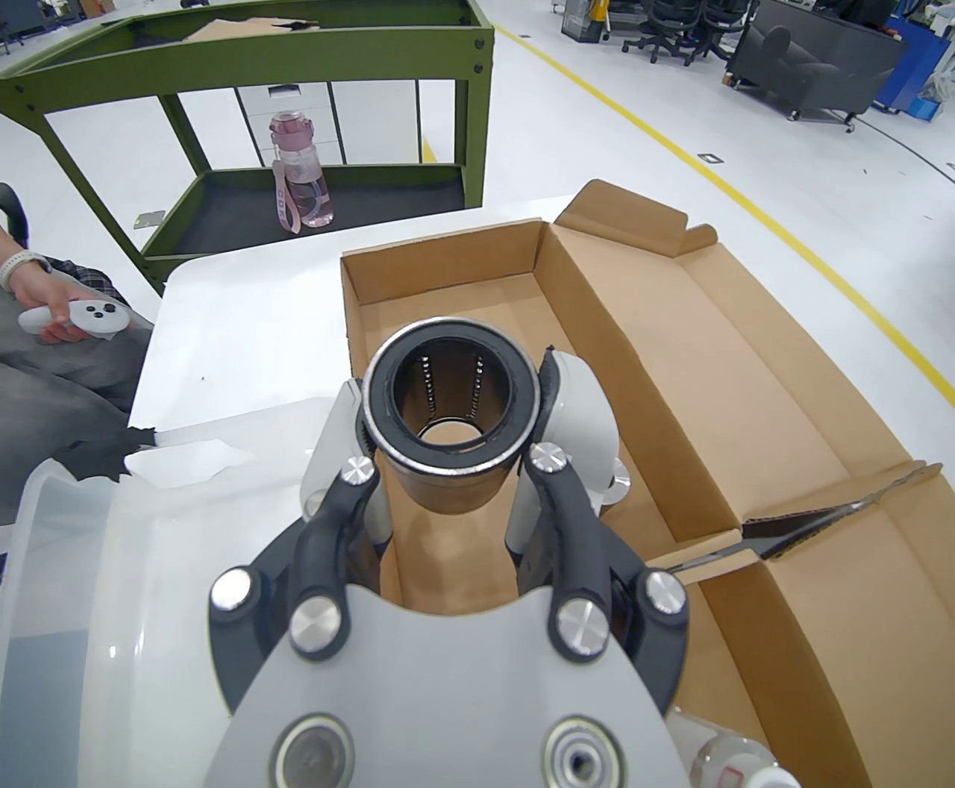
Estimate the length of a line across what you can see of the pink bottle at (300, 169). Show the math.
Real size ~ 9.0 cm
Opposite edges: (275, 176), (320, 165)
Size in the image = sqrt((320 - 275)**2 + (176 - 165)**2) = 46 px
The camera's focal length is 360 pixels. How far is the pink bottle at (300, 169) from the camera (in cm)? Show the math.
Depth = focal length * real size / size in the image = 360 * 9.0 / 46 = 70.4 cm
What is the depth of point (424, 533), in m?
0.265
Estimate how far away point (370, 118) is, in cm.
155.3
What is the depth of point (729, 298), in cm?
40.0
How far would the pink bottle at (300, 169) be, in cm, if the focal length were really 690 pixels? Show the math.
Depth = focal length * real size / size in the image = 690 * 9.0 / 46 = 135.0 cm
